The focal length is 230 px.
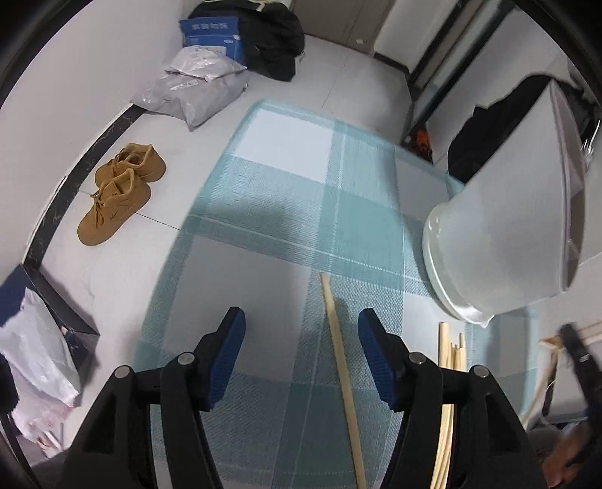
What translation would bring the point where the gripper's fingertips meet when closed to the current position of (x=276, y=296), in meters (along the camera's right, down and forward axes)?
(-0.014, -0.012, 0.001)

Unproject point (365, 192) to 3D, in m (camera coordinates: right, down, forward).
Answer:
(0.054, -0.053, 0.181)

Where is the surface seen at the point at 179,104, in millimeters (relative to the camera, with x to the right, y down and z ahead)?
(-431, -543, 609)

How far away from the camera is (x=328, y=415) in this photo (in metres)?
0.11

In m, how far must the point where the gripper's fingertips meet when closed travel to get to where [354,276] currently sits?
0.05

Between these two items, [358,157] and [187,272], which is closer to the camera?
[187,272]

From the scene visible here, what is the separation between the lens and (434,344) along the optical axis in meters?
0.15

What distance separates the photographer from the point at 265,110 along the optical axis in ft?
0.62

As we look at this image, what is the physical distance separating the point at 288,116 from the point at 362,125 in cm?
90.8

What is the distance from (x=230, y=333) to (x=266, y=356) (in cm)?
3.7

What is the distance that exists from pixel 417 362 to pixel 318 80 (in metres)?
1.39

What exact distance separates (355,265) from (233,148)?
0.422 ft

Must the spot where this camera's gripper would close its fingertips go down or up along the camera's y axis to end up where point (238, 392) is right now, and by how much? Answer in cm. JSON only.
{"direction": "down", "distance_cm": 3.8}

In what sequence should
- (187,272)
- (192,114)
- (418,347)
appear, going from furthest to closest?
(192,114) > (418,347) > (187,272)

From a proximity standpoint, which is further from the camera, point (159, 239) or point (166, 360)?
point (159, 239)

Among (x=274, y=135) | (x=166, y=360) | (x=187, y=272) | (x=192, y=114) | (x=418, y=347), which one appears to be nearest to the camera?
(x=166, y=360)

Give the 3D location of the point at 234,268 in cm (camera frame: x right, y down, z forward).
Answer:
(-3.8, 0.7, 13.1)

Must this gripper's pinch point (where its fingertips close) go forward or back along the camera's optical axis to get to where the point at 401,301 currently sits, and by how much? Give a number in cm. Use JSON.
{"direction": "forward", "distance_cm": 2.2}

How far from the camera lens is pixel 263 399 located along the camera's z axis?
0.356ft

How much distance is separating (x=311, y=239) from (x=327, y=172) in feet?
0.21

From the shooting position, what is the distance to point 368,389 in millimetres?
124

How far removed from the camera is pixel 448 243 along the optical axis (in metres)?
0.14

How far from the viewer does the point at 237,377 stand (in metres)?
0.11

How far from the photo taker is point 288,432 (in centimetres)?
10.4

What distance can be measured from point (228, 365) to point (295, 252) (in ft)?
0.27

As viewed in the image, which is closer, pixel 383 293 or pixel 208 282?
pixel 208 282

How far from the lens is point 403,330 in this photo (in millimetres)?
145
